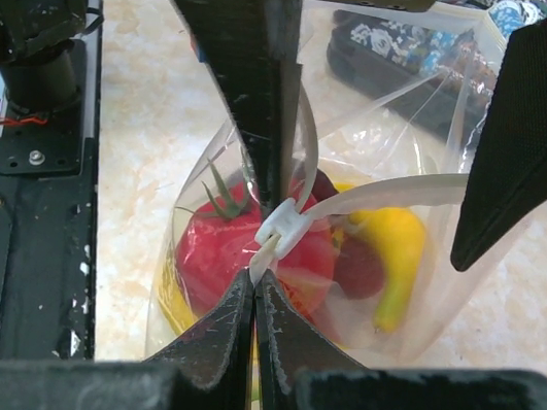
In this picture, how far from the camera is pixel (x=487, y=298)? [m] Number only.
0.387

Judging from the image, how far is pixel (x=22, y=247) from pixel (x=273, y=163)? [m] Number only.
0.307

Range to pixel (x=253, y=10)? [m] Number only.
0.084

